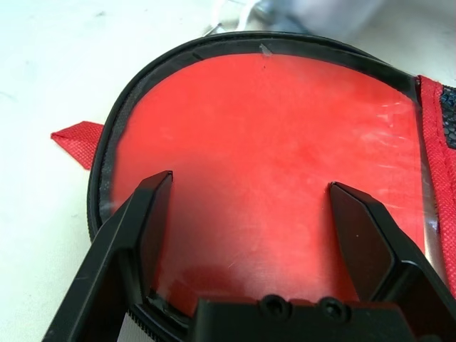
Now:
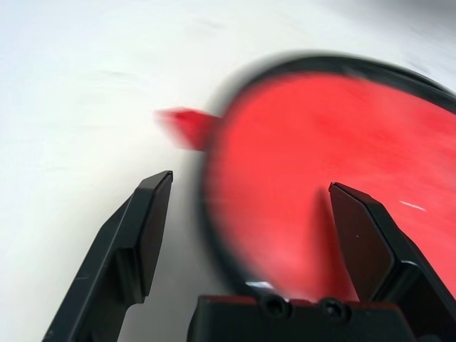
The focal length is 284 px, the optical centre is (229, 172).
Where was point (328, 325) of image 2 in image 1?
on the gripper
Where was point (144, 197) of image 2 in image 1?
on the gripper
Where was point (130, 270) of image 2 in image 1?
on the gripper
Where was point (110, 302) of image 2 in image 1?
on the gripper
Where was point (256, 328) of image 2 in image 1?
on the gripper
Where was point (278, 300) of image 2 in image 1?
on the gripper
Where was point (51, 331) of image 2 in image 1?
on the gripper
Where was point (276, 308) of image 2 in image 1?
on the gripper
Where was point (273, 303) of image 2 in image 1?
on the gripper
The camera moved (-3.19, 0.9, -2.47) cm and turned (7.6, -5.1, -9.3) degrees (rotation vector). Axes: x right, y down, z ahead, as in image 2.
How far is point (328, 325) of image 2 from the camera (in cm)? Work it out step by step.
Same point in image 1: it moves with the camera, so can't triangulate
Depth: about 5.7 cm
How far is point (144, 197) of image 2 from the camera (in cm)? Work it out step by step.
Same point in image 1: it moves with the camera, so can't triangulate
Depth: about 9.9 cm
